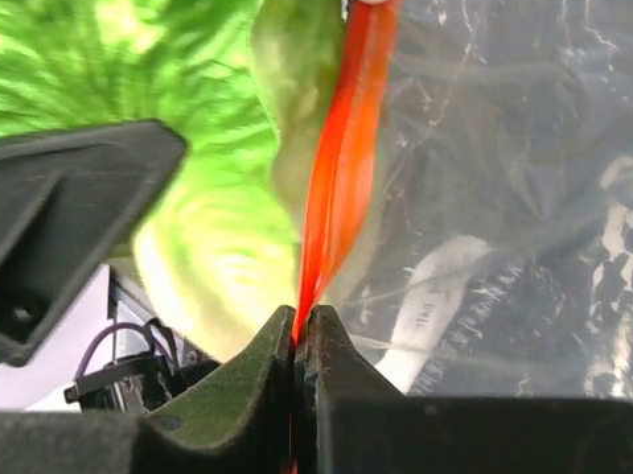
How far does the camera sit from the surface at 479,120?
339 mm.

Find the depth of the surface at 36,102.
154 mm.

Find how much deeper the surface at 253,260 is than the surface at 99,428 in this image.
126 mm.

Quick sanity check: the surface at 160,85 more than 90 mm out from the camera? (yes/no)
Yes.

